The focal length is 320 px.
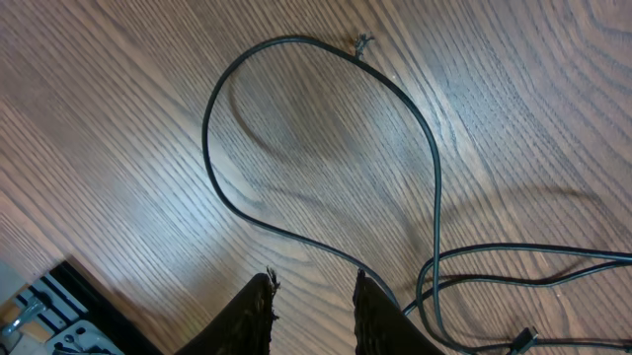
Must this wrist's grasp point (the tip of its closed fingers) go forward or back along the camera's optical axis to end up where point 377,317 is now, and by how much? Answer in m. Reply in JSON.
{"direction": "back", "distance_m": 0.028}

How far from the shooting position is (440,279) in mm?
275

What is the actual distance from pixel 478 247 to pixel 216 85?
238mm

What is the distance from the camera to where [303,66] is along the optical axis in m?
0.228

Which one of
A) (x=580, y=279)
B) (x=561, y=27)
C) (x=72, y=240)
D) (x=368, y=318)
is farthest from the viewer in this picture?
(x=72, y=240)

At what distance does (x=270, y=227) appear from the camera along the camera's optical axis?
0.273 meters

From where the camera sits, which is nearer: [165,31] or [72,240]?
[165,31]

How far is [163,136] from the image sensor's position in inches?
10.10

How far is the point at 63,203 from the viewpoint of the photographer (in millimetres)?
287

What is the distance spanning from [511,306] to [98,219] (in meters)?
0.376

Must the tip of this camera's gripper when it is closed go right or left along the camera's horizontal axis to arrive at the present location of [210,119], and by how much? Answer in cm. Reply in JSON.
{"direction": "left", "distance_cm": 8.1}

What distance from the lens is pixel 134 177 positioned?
0.892 feet

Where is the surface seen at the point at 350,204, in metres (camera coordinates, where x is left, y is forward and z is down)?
(-0.027, 0.260, 0.022)

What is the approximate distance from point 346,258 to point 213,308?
143 millimetres

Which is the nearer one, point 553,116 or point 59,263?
point 553,116

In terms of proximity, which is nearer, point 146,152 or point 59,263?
point 146,152

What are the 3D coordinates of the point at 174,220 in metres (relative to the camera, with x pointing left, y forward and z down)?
(0.126, 0.282, 0.037)

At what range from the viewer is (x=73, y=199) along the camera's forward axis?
285mm

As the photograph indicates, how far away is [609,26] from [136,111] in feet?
1.098

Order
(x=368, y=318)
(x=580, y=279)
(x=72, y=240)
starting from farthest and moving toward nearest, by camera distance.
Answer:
(x=72, y=240) > (x=580, y=279) > (x=368, y=318)

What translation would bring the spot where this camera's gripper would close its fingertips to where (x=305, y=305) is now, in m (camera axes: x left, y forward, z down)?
(0.010, 0.204, 0.085)

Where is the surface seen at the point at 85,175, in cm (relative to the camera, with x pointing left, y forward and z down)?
(20.1, 27.6, -0.3)

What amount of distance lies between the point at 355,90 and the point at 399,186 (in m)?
0.082

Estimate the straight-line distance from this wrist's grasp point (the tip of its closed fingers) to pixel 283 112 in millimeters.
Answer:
169

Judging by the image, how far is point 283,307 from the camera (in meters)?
0.302

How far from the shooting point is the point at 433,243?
0.265 meters

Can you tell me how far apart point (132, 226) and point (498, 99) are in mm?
316
